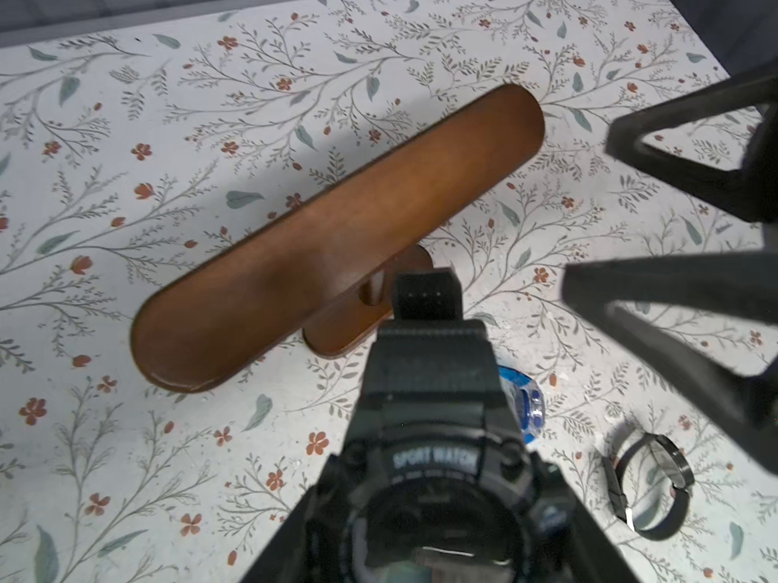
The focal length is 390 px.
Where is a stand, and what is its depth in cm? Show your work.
Pixel: (338, 227)
Edge pixels: (150, 381), (539, 149)
Size in pixels = √((539 − 150)² + (381 − 149)²) = 453 px
Physical size ≈ 22.9 cm
Distance = focal length × physical size / size in pixels = 390 × 22.9 / 453 = 19.7 cm
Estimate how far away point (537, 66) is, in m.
0.47
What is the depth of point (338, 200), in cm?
18.7
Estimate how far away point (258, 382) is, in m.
0.30
